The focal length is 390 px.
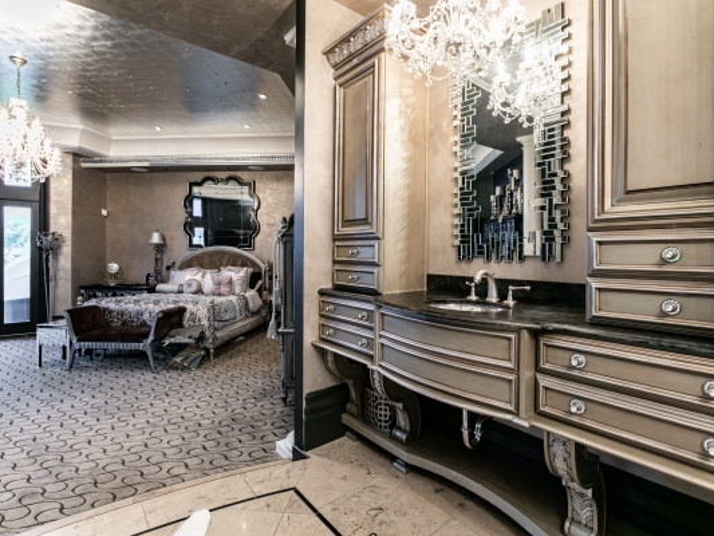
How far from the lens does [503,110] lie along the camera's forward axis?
2206 millimetres

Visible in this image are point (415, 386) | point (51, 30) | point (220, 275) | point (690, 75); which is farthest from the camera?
point (220, 275)

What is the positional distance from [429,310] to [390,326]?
323mm

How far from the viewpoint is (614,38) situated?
1354mm

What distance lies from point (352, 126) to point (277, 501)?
2.23 m

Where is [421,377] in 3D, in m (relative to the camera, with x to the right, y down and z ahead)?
(0.30, 0.51, 1.80)

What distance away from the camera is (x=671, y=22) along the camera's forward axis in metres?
1.25

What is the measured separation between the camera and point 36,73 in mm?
4880

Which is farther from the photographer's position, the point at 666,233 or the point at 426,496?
the point at 426,496

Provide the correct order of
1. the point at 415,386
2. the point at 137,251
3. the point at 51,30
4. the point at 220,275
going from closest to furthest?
the point at 415,386
the point at 51,30
the point at 220,275
the point at 137,251

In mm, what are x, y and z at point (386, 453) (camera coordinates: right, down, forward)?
(191, 1183, 2473)

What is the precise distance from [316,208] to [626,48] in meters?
1.82

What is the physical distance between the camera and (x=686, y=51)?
1210 millimetres

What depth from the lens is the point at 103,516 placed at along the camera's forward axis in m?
2.01

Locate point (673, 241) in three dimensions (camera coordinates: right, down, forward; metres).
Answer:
(1.02, -0.08, 1.22)

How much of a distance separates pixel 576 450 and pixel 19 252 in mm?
8616

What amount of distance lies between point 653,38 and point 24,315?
9.00 m

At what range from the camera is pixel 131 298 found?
19.2 ft

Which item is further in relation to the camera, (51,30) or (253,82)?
(253,82)

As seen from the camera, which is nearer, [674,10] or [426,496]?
[674,10]

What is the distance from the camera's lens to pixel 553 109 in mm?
1965

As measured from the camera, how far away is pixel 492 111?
89.3 inches

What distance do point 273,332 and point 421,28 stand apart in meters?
2.71
